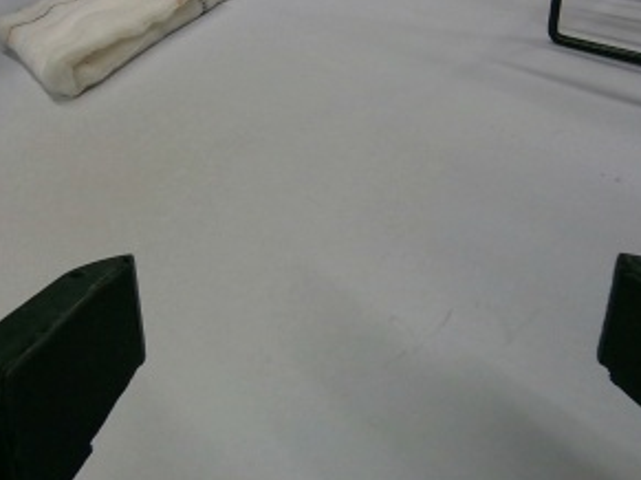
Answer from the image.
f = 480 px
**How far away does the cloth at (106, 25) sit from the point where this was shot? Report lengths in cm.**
30.0 cm

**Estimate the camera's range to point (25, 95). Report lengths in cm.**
30.3 cm

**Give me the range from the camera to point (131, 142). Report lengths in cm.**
24.5 cm

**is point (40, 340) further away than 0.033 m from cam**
Yep

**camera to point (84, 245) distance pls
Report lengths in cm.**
20.3 cm

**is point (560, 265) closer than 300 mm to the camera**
Yep

